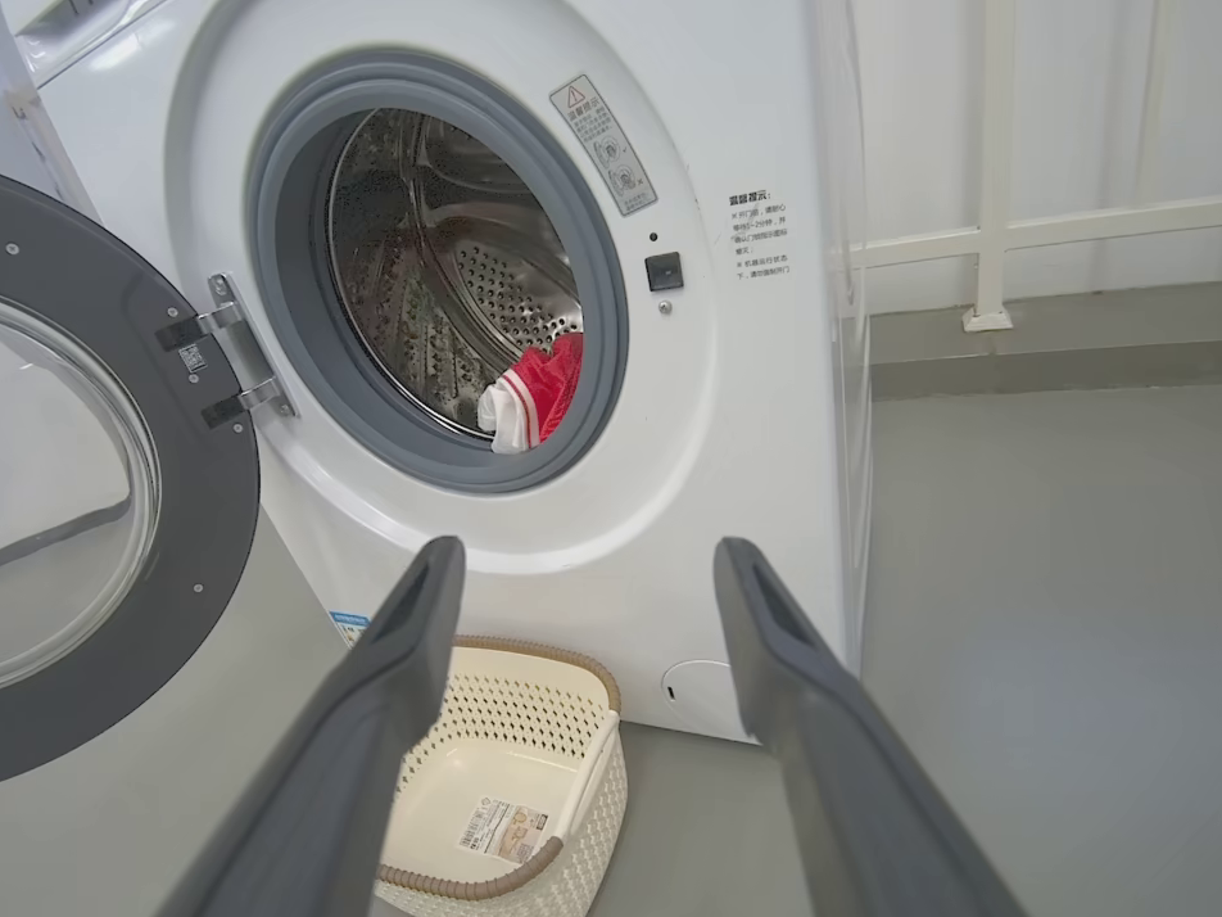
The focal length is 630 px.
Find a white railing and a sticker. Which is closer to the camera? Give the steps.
White railing: pixel (1006, 234), depth ≈ 90.0 cm
Sticker: pixel (578, 99), depth ≈ 34.1 cm
Comparison: 34.1 < 90.0
Answer: sticker
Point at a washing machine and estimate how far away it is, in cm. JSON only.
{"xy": [419, 183], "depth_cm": 66.1}
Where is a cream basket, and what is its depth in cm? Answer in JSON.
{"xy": [515, 760], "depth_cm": 62.5}
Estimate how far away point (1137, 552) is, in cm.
63.9
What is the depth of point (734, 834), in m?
0.500
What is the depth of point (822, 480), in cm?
38.3
